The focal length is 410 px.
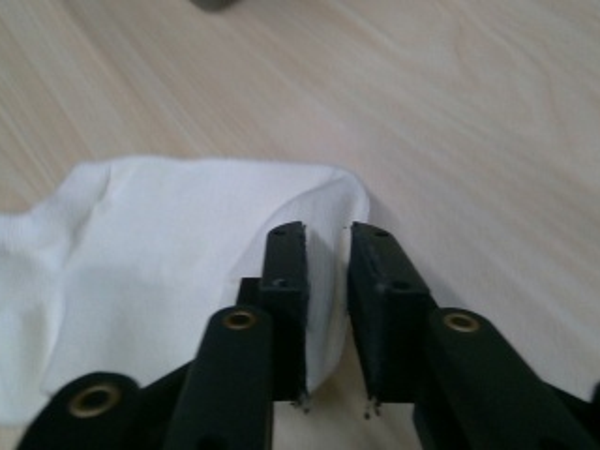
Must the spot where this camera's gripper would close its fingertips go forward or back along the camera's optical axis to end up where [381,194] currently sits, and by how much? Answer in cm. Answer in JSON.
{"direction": "forward", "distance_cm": 2.6}

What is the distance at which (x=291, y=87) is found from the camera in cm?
16.2

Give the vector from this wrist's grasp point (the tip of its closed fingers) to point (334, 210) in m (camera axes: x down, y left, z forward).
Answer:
(-0.010, -0.005, 0.003)

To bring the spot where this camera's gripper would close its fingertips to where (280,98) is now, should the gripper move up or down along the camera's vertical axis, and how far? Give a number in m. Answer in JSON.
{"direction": "up", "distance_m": 0.056}

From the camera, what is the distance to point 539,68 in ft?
0.501

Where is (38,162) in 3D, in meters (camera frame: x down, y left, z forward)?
(-0.025, 0.106, 0.161)

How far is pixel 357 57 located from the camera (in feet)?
0.539

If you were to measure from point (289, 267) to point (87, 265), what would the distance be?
2.96 inches

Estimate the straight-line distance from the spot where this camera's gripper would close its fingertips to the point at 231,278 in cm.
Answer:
2.5

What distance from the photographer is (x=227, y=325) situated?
0.068 meters

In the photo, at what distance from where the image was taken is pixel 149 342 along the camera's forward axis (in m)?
0.104

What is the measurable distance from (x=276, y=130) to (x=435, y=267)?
0.247ft

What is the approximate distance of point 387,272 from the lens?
78 mm

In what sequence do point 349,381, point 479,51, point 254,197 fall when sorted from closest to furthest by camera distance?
point 349,381 < point 254,197 < point 479,51

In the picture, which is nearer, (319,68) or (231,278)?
(231,278)

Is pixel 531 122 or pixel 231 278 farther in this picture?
pixel 531 122

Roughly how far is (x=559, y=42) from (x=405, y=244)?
0.103 meters

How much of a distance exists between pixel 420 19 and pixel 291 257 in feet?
0.442

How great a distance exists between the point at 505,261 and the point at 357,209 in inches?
1.94

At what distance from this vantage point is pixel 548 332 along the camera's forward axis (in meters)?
0.116

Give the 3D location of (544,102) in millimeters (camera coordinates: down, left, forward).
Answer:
(-44, -87, 146)

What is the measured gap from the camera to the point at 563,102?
146 millimetres

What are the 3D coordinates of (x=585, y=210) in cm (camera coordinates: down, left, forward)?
(-0.4, -8.9, 12.9)

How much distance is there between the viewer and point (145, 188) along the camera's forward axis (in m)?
0.137

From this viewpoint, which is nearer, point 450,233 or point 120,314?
point 120,314

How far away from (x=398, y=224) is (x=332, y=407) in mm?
60

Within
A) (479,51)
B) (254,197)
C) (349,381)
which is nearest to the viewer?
(349,381)
